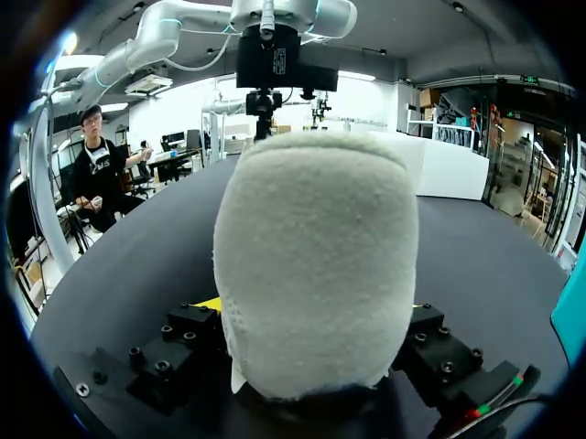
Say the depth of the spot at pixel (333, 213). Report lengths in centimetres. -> Around 5.0 centimetres.
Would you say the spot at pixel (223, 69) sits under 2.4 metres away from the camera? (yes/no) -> No
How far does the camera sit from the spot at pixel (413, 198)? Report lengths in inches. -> Maybe 2.2 inches.
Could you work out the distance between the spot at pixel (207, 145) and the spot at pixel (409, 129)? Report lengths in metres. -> Around 4.436 metres, point to point.
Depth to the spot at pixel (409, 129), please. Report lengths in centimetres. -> It's roughly 385.4 centimetres from the lens.
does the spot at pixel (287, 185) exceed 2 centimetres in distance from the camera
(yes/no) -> Yes
